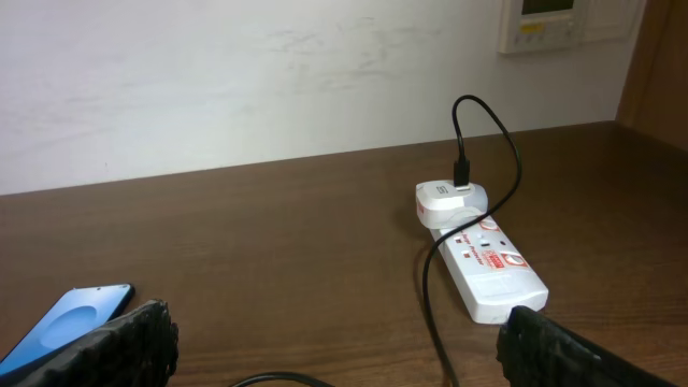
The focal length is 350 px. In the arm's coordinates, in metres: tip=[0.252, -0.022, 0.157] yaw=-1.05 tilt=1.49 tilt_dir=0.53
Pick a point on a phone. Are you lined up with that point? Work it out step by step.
Phone: pixel (89, 305)
Spot straight below the gripper: below the image
Error right in the image ≈ -0.266 m
Error up in the image ≈ 0.172 m
Image right, in the arm's axes = (cos(yaw), sin(yaw)) = (cos(-1.05), sin(-1.05)) = (0.498, -0.867)
Image up, in the arm's axes = (-sin(yaw), cos(yaw)) = (0.867, 0.498)
Move = error right · image right + error up · image up = -0.266 · (0.498, -0.867) + 0.172 · (0.867, 0.498) = (0.017, 0.316) m
Goal = tip + move = (0.252, -0.022) + (0.017, 0.316) = (0.269, 0.294) m
Distance to move = √(0.017² + 0.316²) = 0.316 m
Lined up (within 0.02 m)? 0.316 ≥ 0.02, so no
